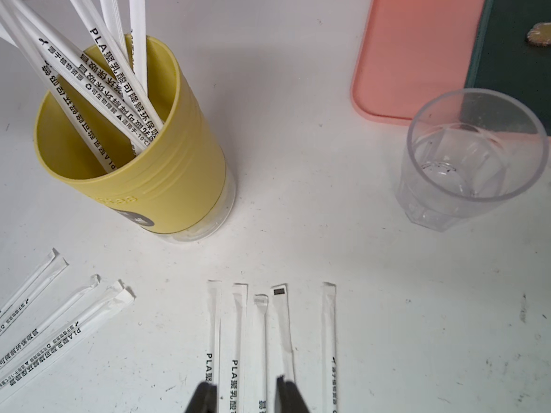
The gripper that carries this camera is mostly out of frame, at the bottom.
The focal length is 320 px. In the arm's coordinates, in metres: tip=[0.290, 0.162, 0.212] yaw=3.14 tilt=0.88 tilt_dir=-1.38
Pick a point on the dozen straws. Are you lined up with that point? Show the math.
Dozen straws: pixel (111, 62)
Spot straight below the gripper: (295, 370)
Offset right in the image ≈ -0.114 m
Offset up in the image ≈ 0.201 m
Image right, in the arm's axes = (cos(yaw), sin(yaw)) = (cos(3.14), sin(3.14)) = (-1.000, 0.002)
Image up, in the arm's axes = (-sin(yaw), cos(yaw)) = (-0.002, -1.000)
Move = offset right × image right + offset up × image up = -0.114 × (-1.000, 0.002) + 0.201 × (-0.002, -1.000) = (0.114, -0.201) m
Target = tip + move = (0.290, 0.162) + (0.114, -0.201) = (0.404, -0.039) m
Length of the move = √(0.114² + (-0.201)²) = 0.231 m
Lined up (within 0.02 m)? 0.231 ≥ 0.02, so no
